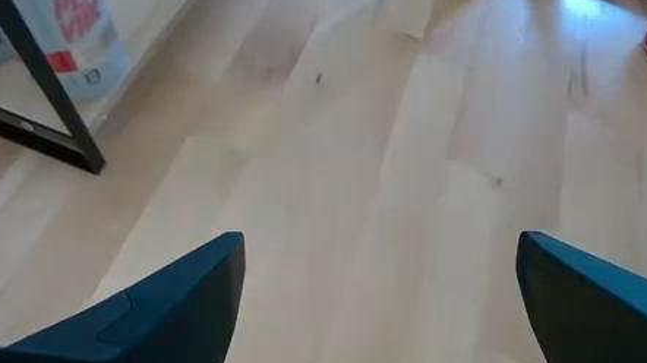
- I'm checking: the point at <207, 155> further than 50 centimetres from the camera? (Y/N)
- N
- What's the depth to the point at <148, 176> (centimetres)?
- 32.8 centimetres
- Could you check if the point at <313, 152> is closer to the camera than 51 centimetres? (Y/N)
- Y
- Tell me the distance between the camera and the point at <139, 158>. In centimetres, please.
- 33.3 centimetres
